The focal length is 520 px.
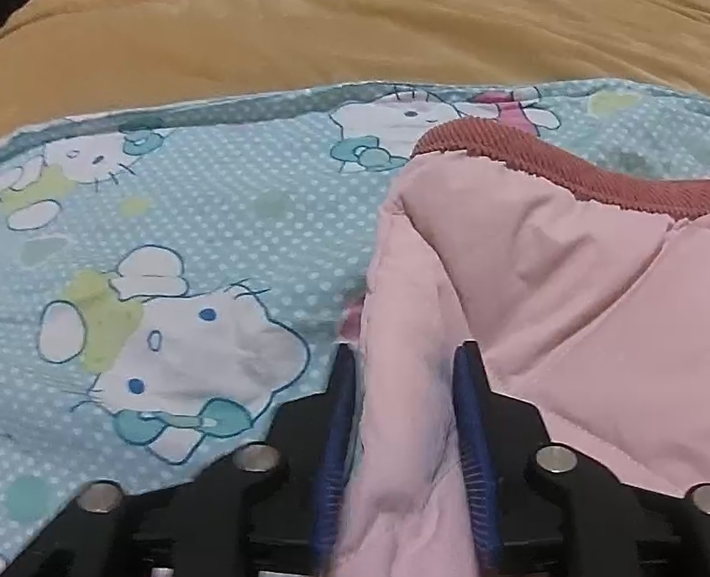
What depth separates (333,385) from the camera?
106mm

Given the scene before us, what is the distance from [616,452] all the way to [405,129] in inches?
7.59

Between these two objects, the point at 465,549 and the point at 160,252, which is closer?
the point at 465,549

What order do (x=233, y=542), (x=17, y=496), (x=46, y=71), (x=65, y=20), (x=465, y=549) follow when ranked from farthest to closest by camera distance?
(x=65, y=20) > (x=46, y=71) > (x=17, y=496) > (x=465, y=549) > (x=233, y=542)

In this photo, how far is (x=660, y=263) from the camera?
152 mm

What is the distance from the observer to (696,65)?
0.907ft

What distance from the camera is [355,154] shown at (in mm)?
251

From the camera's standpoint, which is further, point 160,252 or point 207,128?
point 207,128

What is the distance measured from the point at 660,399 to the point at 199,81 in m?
0.32

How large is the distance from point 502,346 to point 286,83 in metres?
0.23

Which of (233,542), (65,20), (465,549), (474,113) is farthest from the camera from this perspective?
(65,20)

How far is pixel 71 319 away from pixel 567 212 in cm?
20.2

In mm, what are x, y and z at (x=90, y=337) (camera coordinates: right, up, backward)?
(-111, -22, -197)

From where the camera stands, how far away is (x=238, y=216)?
0.758 ft

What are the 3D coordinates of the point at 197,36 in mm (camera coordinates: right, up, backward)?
(-129, 194, -360)

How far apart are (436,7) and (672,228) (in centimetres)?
26.5

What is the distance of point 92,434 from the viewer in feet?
0.56

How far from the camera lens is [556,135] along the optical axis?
0.786 feet

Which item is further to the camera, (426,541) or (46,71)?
(46,71)

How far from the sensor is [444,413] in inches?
4.62

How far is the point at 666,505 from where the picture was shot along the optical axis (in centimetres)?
6.7

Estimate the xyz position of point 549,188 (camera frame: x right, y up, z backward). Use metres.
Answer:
(0.062, 0.032, -0.157)

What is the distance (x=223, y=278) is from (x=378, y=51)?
195 millimetres
